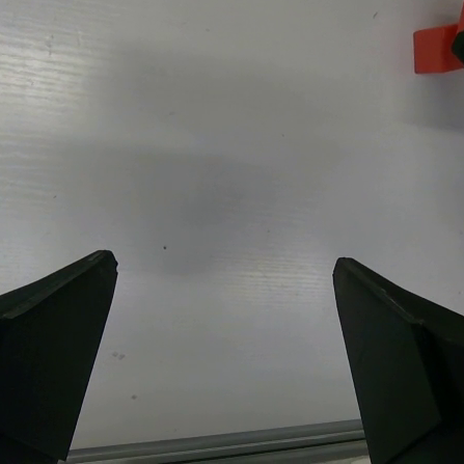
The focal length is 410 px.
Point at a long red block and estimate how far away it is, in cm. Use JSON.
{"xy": [433, 56], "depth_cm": 28.4}
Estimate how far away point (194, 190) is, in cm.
27.9
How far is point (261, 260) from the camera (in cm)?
31.0
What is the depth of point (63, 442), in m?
0.110
